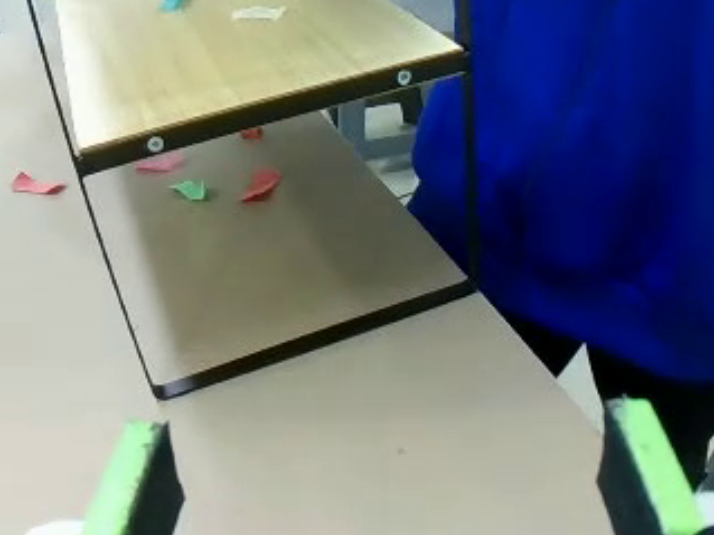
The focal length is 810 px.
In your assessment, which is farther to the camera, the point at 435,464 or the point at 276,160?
the point at 276,160

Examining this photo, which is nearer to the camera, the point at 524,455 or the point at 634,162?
the point at 524,455

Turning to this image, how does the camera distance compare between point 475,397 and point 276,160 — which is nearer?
point 475,397

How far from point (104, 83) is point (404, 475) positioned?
0.259 meters

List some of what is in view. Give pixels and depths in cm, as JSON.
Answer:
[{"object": "shelf", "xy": [231, 32], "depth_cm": 45.6}]

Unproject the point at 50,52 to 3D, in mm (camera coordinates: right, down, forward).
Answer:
(-386, -264, 934)

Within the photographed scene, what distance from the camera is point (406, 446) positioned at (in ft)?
1.332

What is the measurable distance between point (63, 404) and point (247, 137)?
319 mm

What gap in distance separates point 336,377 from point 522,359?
10.5 cm

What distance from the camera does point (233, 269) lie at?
0.541 meters

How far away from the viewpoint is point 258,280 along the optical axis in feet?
1.737

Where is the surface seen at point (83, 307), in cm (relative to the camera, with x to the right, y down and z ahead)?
(-18.4, 2.9, 52.3)

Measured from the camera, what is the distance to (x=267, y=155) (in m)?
0.665

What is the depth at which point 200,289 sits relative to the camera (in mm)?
527

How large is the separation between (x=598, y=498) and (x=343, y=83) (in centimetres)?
23.6

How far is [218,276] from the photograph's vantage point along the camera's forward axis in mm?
537

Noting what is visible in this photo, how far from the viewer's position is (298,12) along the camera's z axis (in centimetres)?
46.7

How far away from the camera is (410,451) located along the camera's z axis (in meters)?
0.404
